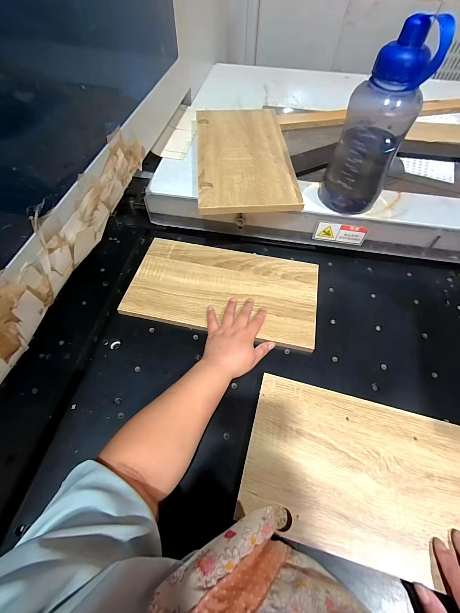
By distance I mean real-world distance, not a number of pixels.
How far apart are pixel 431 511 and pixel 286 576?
252 mm

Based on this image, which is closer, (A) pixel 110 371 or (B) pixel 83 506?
(B) pixel 83 506

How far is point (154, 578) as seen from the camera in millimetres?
212

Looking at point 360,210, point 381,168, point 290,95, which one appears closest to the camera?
point 381,168

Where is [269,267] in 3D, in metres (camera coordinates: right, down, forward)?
(0.082, -0.082, 0.590)

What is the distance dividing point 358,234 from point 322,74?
70.6 centimetres

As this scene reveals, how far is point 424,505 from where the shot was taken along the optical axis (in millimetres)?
381

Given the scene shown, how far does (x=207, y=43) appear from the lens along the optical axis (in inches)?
34.26

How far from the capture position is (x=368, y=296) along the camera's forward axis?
0.574m

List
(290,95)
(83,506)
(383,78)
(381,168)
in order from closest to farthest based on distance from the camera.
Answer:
(83,506), (383,78), (381,168), (290,95)

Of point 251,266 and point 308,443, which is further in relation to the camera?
point 251,266

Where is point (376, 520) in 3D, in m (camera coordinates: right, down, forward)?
(0.186, 0.272, 0.371)

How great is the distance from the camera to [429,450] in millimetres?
415

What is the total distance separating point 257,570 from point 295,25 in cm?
232.7

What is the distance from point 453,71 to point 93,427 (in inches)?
99.28

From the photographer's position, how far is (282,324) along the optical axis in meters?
0.521

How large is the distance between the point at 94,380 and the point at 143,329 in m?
0.117

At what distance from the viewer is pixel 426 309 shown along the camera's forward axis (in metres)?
0.561

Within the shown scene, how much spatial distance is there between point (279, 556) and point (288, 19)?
7.568ft

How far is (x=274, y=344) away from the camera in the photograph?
50.1 cm

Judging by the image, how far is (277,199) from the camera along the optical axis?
1.722 feet

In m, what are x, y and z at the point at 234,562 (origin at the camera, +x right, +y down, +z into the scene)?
(0.003, 0.199, 0.228)

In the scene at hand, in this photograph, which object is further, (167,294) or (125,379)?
(167,294)
